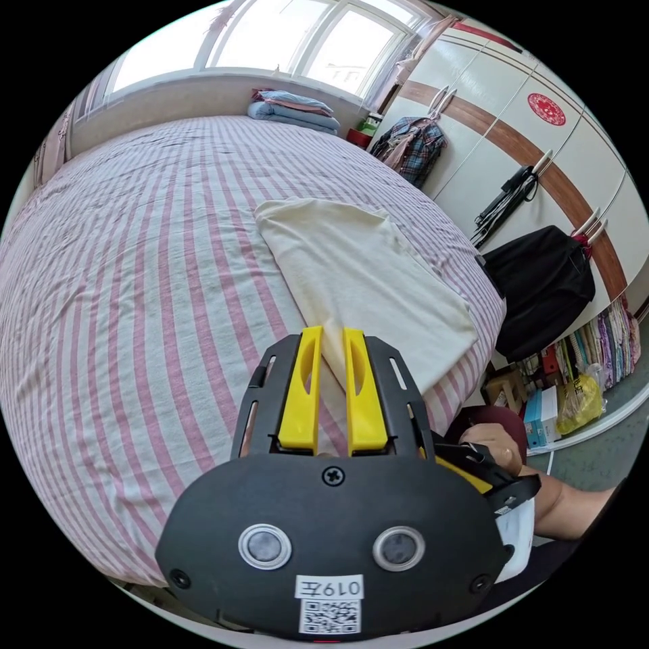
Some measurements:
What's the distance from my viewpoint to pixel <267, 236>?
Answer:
around 30.7 cm
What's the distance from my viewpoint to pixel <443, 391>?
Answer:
around 28.1 cm
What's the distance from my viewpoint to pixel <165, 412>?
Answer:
around 15.3 cm
